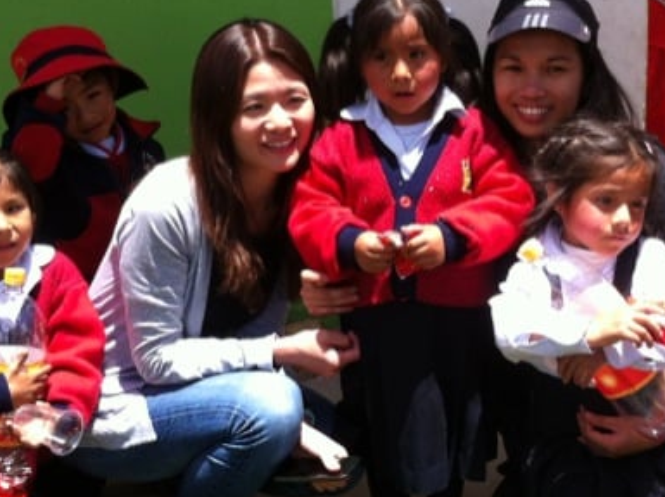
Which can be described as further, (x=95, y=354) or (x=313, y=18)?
(x=313, y=18)

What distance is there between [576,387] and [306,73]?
89 centimetres

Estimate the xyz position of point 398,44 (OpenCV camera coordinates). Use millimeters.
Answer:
(139, -434, 2882)

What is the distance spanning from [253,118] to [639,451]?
106 centimetres

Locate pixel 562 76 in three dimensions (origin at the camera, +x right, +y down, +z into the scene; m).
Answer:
(0.50, -0.38, 2.96)

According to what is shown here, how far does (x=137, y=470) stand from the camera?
301 centimetres

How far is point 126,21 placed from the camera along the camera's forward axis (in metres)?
4.04

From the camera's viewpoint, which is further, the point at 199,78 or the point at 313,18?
the point at 313,18

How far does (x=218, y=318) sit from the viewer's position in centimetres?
307

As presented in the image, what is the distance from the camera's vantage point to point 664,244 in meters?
2.79

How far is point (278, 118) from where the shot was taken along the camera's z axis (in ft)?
9.50

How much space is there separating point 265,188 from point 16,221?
534 millimetres

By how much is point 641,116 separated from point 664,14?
102 cm

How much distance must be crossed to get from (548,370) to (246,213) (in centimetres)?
74

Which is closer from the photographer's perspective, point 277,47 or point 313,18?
point 277,47

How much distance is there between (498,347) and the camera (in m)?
2.94

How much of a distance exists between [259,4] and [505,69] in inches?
47.8

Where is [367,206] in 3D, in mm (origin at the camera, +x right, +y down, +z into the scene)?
(73, -89, 2874)

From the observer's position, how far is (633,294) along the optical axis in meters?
2.69

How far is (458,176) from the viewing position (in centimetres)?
288

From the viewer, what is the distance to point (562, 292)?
106 inches
